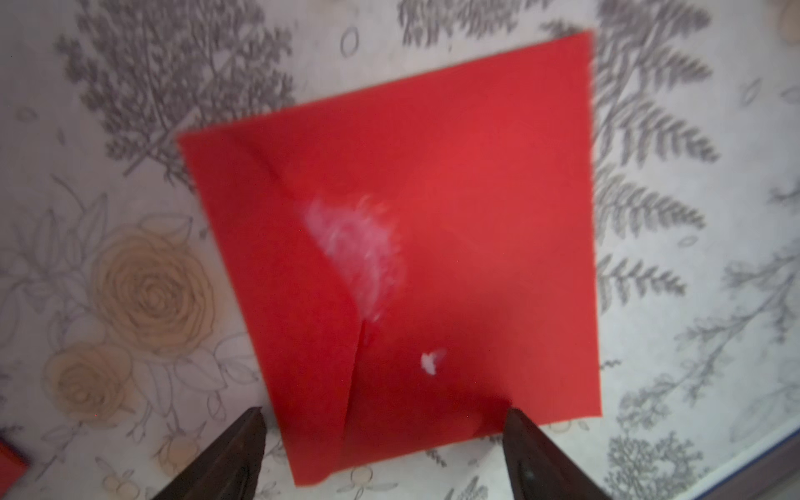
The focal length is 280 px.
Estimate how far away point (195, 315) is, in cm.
8.6
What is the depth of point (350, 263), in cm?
8.3
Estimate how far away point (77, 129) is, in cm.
7.4
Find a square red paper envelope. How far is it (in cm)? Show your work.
Location: (398, 203)
Opposite edges: (384, 84), (472, 437)
Span in pixels = √((472 - 384)² + (437 - 84)²) = 364 px
True span ≈ 10.7 cm
Depth = focal length · true span / span in pixels = 280 · 10.7 / 364 = 8.2 cm
